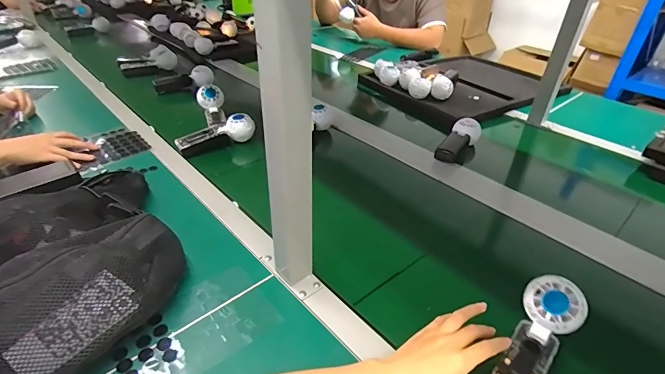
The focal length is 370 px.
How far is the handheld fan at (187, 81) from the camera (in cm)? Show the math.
Edges: (154, 89), (213, 72)
Physical size ≈ 19.1 cm
Size in the image = √((213 − 154)² + (89 − 72)²) = 61 px
Distance = focal length × physical size ÷ size in the image = 370 × 19.1 ÷ 61 = 115.9 cm
